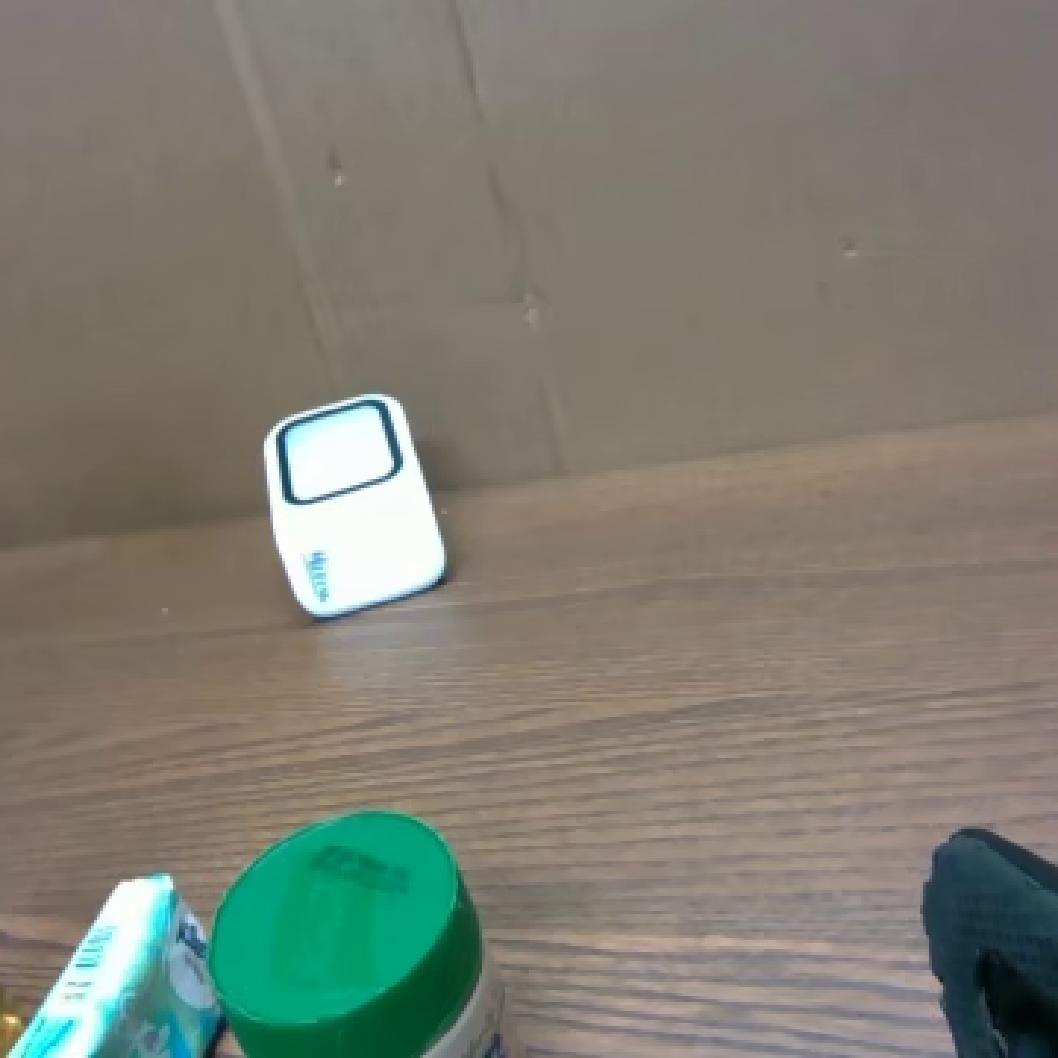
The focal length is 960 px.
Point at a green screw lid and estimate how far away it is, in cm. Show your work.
Position in the image: (348, 930)
Endpoints: (216, 934), (480, 934)
Apparent size = 480 - 216 = 264 px
True size ≈ 6.6 cm
Depth = focal length · true size / apparent size = 960 · 6.6 / 264 = 24.0 cm
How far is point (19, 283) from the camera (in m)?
0.709
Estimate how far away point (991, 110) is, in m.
0.494
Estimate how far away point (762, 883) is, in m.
0.313
